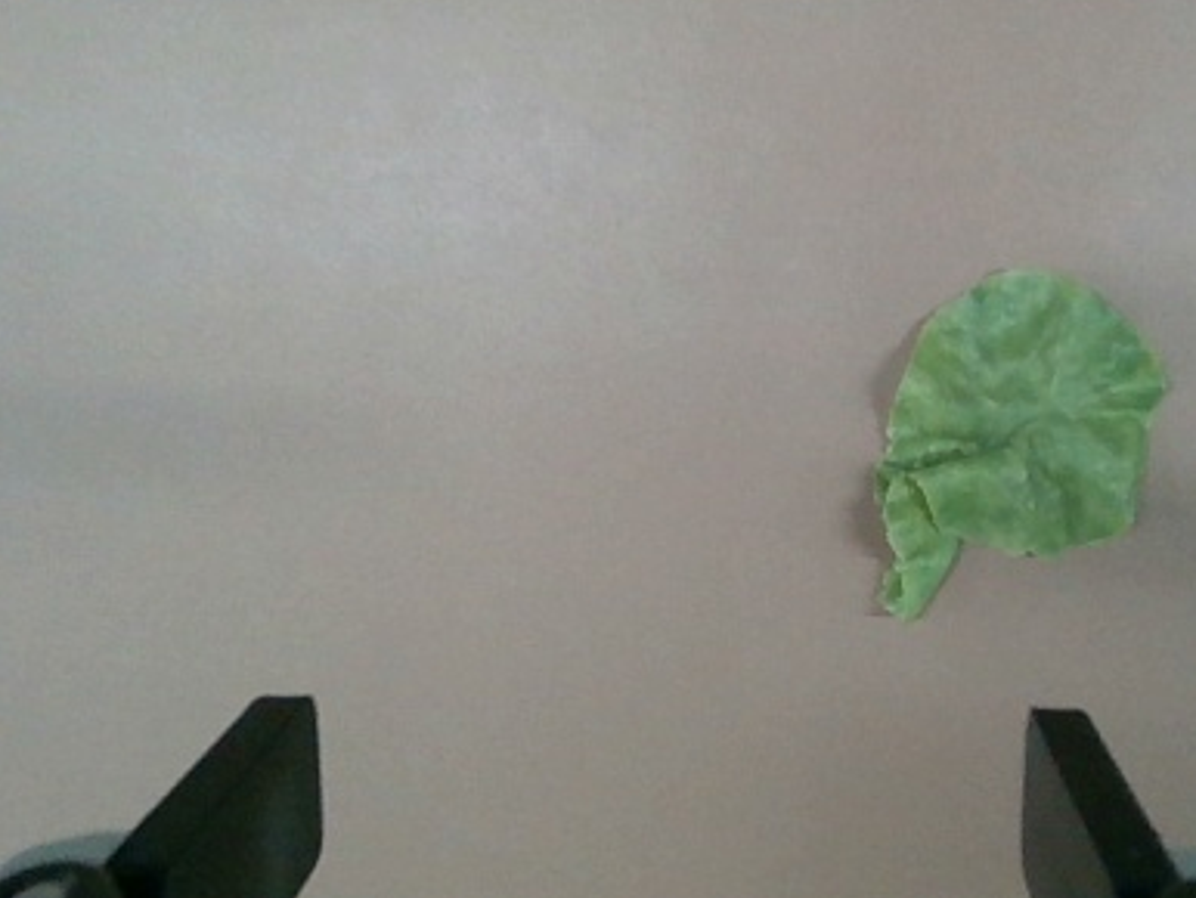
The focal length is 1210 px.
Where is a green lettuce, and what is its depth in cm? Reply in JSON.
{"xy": [1033, 385], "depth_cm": 48.3}
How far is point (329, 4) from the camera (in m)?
0.49
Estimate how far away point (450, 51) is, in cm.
49.2
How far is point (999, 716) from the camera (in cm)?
49.6
